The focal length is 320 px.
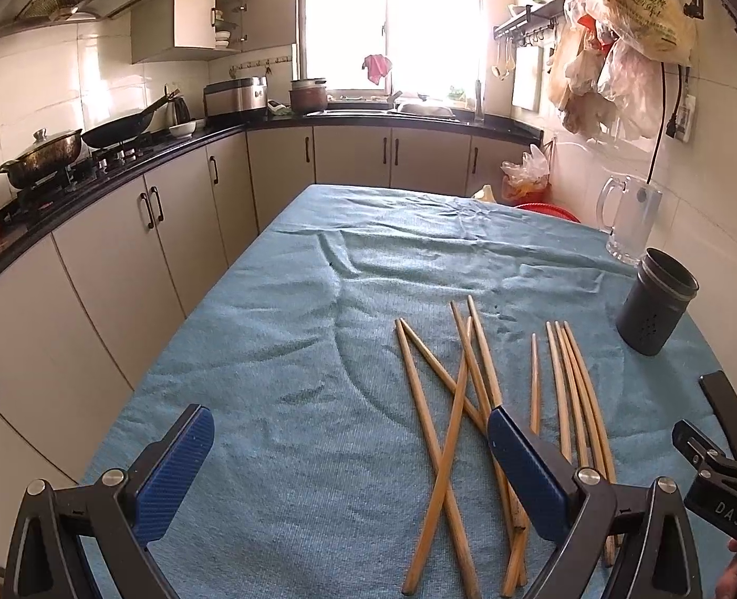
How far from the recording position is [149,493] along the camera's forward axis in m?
0.057

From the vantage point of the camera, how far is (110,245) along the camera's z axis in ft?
2.301

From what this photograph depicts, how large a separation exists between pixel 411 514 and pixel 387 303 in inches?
7.93

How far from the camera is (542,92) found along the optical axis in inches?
44.85

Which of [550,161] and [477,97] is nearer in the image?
[550,161]

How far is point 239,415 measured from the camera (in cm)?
20.6

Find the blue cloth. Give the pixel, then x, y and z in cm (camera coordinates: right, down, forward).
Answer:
(259, 383), at (-8.3, 6.4, 23.1)

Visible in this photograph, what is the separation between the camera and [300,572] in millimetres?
124

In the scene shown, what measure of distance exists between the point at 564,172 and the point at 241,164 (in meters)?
1.459

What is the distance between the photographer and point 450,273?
0.372 metres

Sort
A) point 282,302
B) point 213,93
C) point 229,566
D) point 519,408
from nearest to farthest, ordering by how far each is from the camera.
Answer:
1. point 229,566
2. point 519,408
3. point 282,302
4. point 213,93

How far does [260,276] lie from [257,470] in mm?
225

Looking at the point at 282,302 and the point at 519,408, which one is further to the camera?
the point at 282,302

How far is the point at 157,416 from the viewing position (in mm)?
193

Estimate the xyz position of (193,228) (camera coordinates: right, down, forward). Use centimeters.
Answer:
(-69.0, -29.1, 113.0)

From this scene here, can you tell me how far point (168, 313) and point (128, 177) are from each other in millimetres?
522

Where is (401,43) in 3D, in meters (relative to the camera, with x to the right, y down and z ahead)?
(0.226, -1.571, 1.520)

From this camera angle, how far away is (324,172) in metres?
1.495
